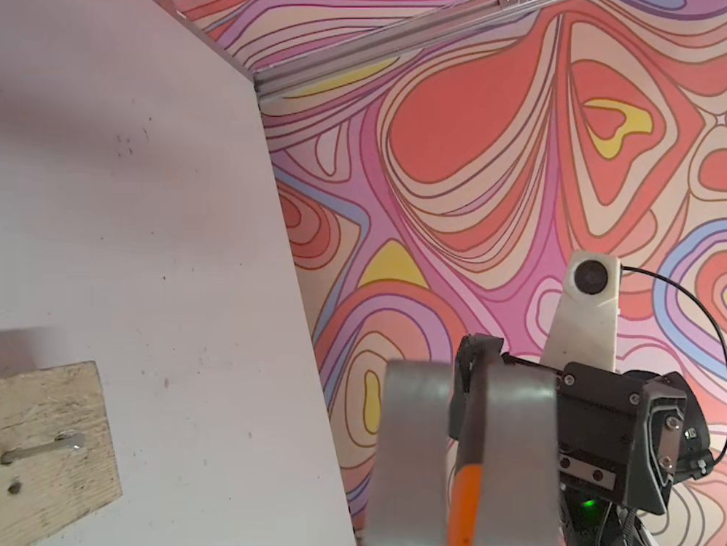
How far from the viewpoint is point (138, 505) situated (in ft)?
1.262

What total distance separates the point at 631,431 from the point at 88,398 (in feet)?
1.074

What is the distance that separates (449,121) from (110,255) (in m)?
0.547

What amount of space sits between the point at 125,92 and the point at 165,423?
0.285 m

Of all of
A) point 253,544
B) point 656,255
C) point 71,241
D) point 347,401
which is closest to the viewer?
point 71,241

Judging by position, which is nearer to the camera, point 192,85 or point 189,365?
point 189,365

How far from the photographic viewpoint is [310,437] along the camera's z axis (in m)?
0.666

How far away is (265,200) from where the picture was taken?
2.375ft

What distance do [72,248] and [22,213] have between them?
0.039 metres

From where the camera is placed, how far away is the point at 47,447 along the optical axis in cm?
26.6

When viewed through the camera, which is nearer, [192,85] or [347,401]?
[192,85]

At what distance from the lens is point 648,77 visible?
0.700 metres

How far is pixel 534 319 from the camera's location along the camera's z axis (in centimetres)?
73.2

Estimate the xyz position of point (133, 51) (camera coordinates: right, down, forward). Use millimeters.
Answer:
(-220, -204, 525)

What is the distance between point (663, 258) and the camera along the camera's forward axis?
678 millimetres

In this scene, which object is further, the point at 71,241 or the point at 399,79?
the point at 399,79

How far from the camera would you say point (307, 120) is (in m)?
0.868

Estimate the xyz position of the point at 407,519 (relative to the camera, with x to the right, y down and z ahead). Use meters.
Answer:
(0.007, 0.035, 0.074)

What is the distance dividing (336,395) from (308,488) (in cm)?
20.8

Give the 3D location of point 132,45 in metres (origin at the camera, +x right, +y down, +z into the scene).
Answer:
(-0.220, -0.209, 0.524)

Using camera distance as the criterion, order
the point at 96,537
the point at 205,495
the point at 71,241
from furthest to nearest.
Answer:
the point at 205,495 > the point at 71,241 > the point at 96,537

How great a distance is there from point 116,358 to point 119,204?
4.88 inches

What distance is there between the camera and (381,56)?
32.61 inches
